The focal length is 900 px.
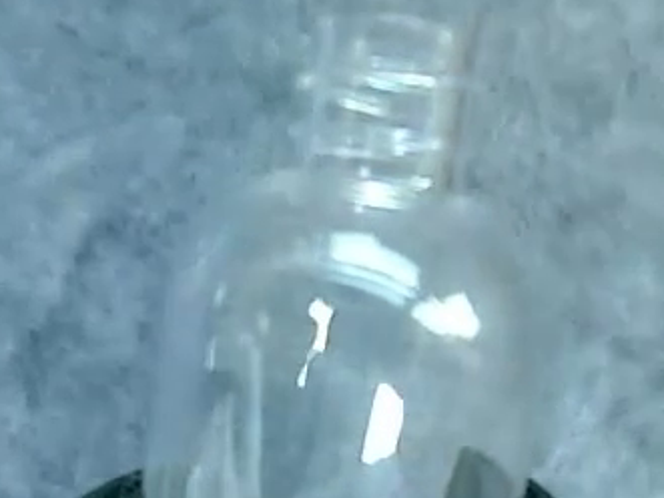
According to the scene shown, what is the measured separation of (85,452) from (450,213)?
7.1 centimetres

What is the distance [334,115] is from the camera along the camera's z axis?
0.508 ft

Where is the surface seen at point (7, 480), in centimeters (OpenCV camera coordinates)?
(-5.0, 3.6, 13.6)

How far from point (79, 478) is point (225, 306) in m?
0.04

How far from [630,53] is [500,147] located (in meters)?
0.03

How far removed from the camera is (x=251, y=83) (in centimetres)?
15.5

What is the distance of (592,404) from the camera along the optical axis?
5.77 inches

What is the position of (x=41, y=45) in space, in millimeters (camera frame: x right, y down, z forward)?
(-49, -34, 154)

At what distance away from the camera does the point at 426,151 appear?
155mm

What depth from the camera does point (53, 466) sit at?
138 mm

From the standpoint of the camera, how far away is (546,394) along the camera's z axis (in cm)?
14.6

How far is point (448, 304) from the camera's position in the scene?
0.477 feet

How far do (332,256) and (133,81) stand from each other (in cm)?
4.5

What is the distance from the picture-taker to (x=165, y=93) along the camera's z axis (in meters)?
0.15

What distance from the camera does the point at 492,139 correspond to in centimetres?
15.6

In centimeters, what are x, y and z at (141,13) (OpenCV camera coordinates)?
(-3.2, -4.0, 15.6)

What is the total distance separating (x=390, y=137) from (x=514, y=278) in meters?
0.03
